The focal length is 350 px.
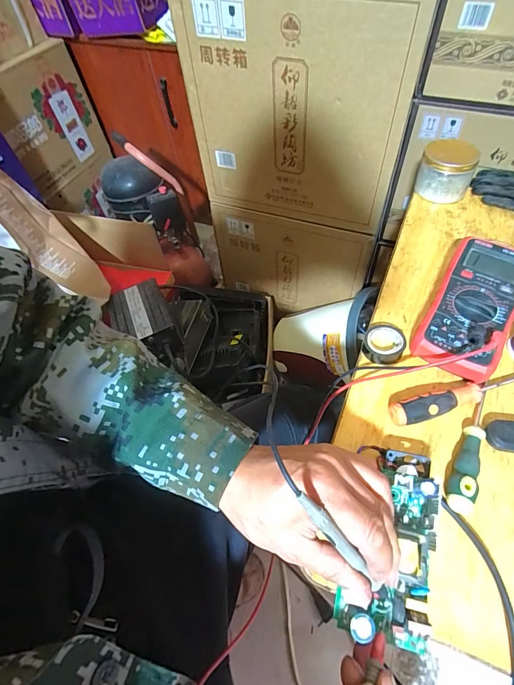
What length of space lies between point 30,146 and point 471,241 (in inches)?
43.20

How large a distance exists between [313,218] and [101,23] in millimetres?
735

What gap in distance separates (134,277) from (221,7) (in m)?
0.58

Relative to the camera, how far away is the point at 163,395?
0.981 feet

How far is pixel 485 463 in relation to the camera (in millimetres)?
321

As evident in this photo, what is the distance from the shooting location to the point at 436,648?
2.148 feet

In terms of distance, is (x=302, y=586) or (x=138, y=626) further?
(x=302, y=586)

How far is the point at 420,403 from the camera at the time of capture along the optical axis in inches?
13.29

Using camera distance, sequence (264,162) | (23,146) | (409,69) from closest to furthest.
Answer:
1. (409,69)
2. (264,162)
3. (23,146)

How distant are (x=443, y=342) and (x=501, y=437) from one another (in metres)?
0.11

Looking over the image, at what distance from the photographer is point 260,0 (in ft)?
1.56

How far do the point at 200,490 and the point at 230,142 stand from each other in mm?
623

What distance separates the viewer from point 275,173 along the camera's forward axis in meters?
0.68

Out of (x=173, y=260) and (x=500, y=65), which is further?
(x=173, y=260)

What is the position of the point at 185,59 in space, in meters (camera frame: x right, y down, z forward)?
(-0.110, -0.455, 0.576)

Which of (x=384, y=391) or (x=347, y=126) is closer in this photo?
(x=384, y=391)

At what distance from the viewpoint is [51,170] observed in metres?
1.05

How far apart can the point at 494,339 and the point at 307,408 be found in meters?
0.26

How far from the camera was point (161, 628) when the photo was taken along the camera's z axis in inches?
14.29

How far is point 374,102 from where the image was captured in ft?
1.70

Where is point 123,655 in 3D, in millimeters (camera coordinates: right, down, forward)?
(-99, 239, 277)

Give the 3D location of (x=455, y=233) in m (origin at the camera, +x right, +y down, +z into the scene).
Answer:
(0.305, -0.166, 0.510)

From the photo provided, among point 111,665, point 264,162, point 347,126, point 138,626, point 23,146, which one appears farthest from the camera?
point 23,146
